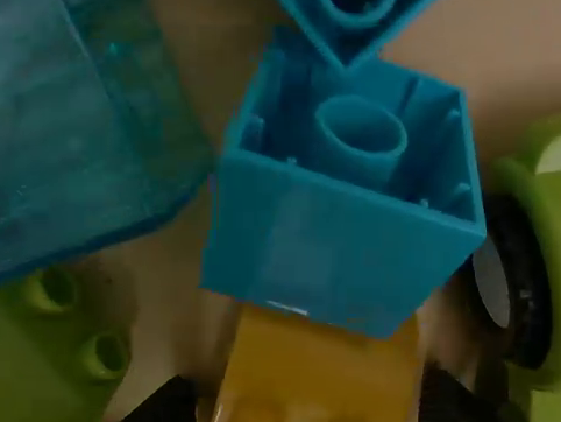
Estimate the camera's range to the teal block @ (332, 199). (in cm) 5.3 centimeters
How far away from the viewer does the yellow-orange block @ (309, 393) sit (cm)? 8.0 centimeters
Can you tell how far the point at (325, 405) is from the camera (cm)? 8.0 centimeters
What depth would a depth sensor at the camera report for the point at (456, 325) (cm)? 9.3 centimeters
